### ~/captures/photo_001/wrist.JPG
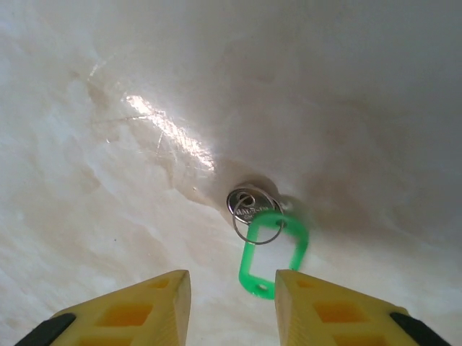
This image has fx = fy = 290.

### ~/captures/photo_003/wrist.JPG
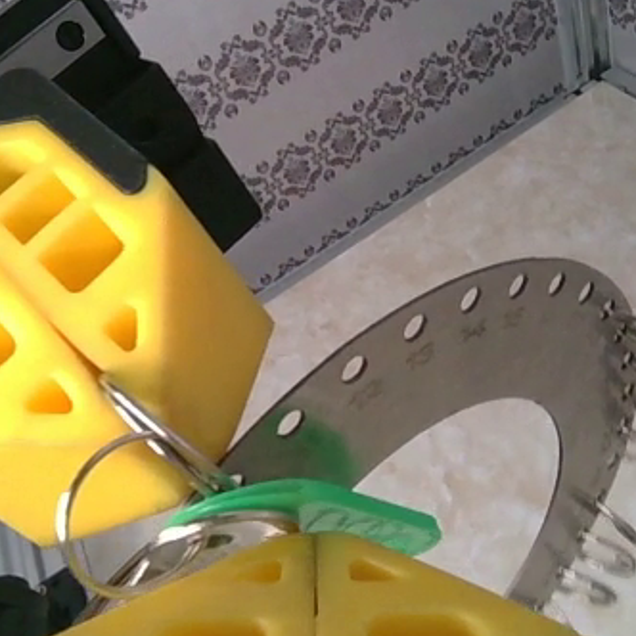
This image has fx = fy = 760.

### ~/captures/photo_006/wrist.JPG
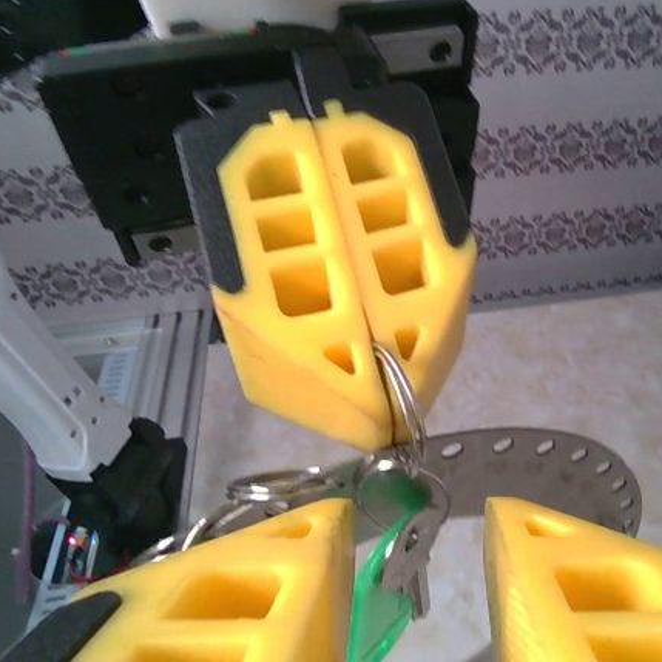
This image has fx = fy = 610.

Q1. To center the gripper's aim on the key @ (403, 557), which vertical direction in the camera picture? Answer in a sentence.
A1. The answer is down.

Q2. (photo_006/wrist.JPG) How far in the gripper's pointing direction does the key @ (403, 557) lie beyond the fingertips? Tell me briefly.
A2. Approximately 10 millimeters.

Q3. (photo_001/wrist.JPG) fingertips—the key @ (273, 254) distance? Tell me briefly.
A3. Roughly 26 millimeters.

